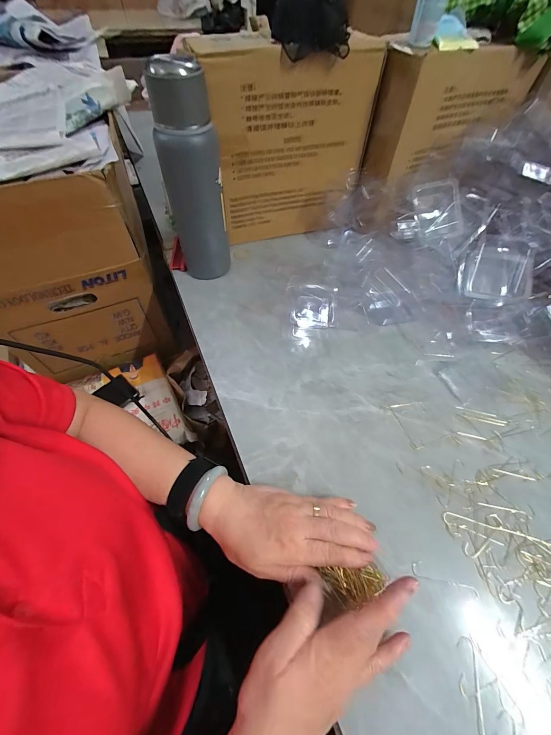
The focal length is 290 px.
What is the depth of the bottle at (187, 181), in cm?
43.1
